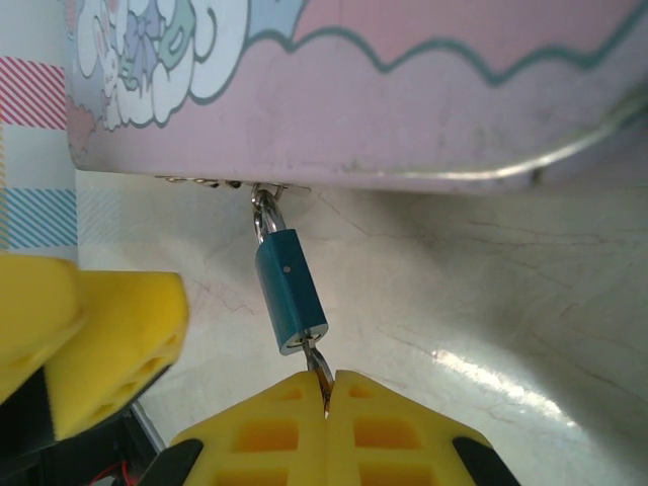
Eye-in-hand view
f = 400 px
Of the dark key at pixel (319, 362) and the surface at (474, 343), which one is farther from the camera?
The surface at (474, 343)

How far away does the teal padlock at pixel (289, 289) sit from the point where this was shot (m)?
0.088 metres

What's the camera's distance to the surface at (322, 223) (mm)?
153 millimetres

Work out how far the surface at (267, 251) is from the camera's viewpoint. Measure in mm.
93 millimetres

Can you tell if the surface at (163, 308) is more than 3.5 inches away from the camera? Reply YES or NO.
YES

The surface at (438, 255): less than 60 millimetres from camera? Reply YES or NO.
NO

